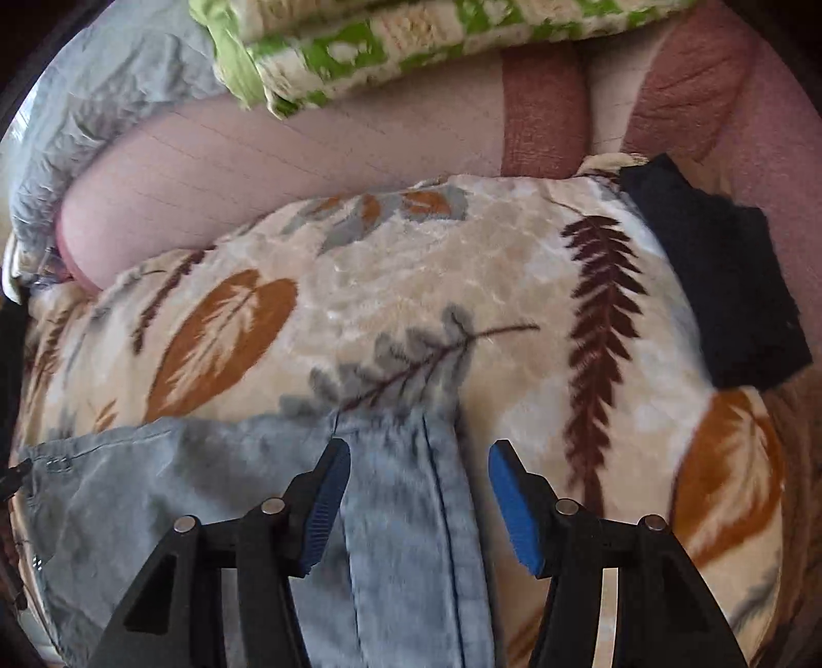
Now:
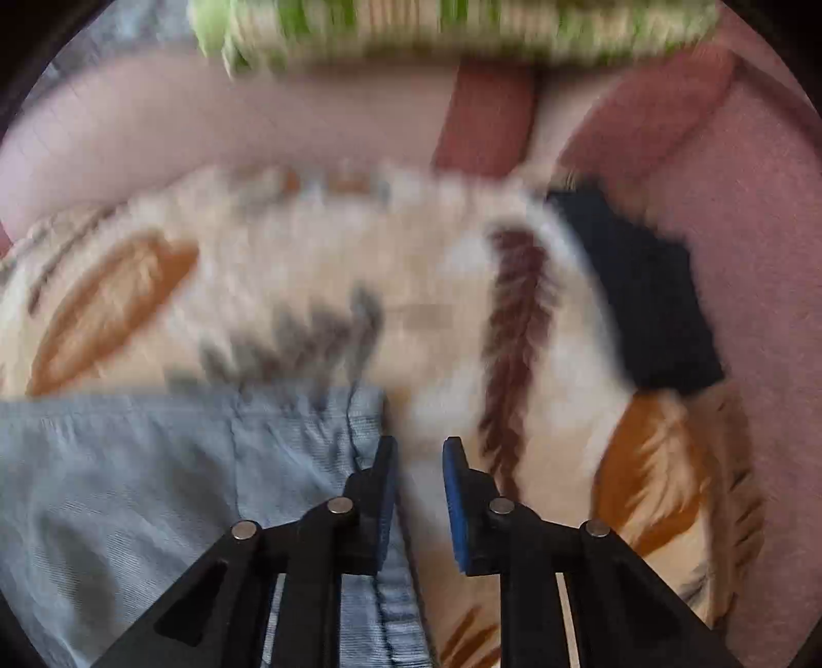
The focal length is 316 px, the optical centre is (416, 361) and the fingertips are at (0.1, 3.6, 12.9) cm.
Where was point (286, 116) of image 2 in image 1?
[351, 144]
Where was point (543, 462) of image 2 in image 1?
[626, 465]
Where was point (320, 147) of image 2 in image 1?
[391, 169]
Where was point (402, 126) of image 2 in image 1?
[463, 136]
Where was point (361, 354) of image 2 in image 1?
[457, 371]
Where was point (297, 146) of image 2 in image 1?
[369, 172]
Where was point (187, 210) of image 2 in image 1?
[277, 248]
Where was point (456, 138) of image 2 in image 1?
[518, 137]
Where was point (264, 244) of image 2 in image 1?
[357, 273]
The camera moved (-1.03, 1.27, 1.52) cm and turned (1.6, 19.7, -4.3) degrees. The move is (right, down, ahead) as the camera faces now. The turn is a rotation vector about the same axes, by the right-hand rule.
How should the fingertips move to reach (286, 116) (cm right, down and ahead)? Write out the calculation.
In image 1: (351, 144)
Lens distortion: too large to triangulate
Estimated depth ≈ 18.4 cm
Right of the camera ≈ -10.6 cm
Down from the camera ≈ -20.1 cm
Offset = (right, down, depth) - fingertips = (-10.6, -20.1, 18.4) - (0.1, 3.6, 12.9) = (-10.7, -23.7, 5.5) cm
Between the fingers? no
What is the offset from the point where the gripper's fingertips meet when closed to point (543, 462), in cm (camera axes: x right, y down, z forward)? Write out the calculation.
In image 1: (626, 465)
Lens distortion: too large to triangulate
Estimated depth ≈ 14.9 cm
Right of the camera ≈ 6.6 cm
Down from the camera ≈ 5.3 cm
Offset = (right, down, depth) - fingertips = (6.6, 5.3, 14.9) - (0.1, 3.6, 12.9) = (6.5, 1.7, 2.0) cm
Between the fingers? no
